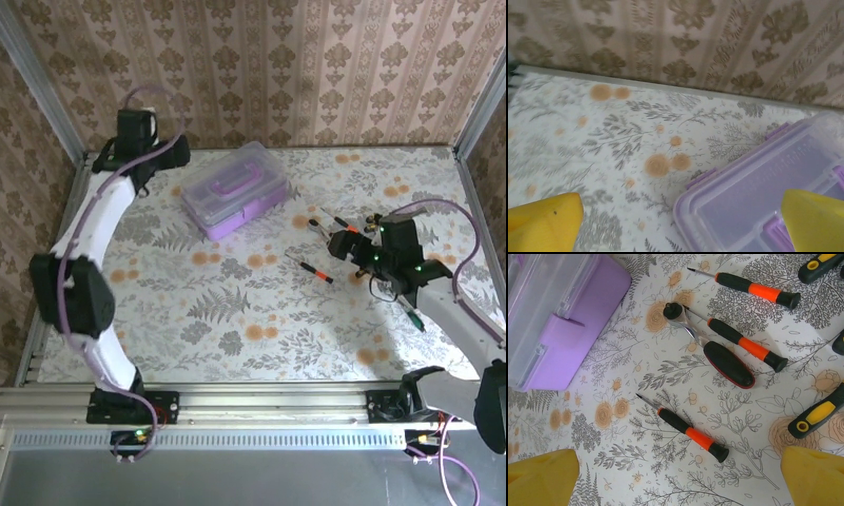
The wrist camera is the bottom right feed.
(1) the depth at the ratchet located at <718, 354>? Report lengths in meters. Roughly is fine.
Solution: 0.21 m
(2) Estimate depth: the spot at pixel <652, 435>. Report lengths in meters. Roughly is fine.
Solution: 0.26 m
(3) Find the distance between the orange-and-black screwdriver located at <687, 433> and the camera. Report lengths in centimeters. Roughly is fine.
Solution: 23 cm
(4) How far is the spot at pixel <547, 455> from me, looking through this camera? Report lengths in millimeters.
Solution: 85 mm
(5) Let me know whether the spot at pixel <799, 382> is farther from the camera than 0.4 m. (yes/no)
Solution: no
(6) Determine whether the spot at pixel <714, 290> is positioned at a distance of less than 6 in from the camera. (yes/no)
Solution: no
